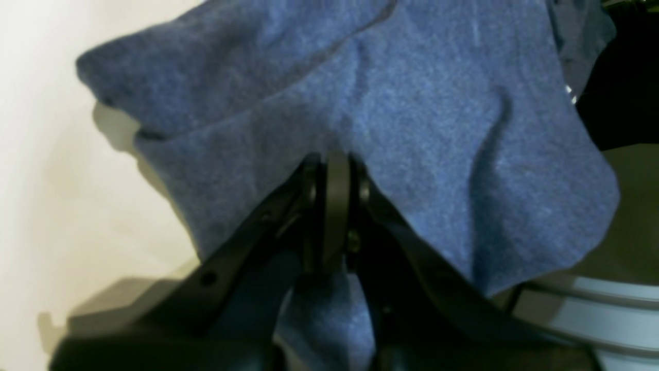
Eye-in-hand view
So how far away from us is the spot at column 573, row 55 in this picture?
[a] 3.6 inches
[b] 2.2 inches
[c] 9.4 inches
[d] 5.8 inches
c

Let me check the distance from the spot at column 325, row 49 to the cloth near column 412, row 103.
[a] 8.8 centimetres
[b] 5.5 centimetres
b

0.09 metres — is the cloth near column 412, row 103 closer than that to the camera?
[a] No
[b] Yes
a

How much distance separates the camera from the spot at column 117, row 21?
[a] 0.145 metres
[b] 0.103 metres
b

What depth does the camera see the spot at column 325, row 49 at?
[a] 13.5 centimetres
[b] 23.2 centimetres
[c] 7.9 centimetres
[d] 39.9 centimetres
a

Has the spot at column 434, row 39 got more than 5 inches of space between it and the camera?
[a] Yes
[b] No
a

